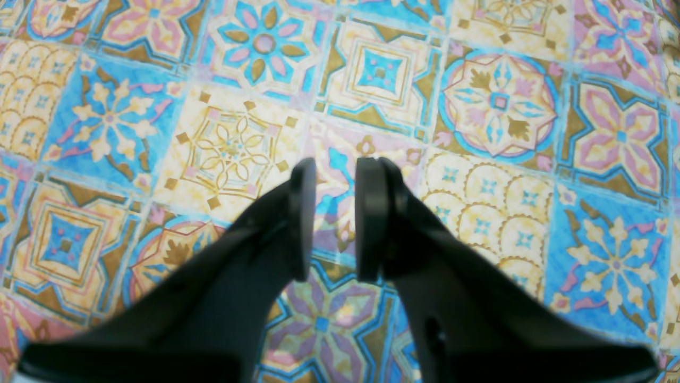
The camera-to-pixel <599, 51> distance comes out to 8.4 inches.
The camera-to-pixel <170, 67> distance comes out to 8.3 inches.
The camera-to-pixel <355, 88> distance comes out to 8.3 inches.
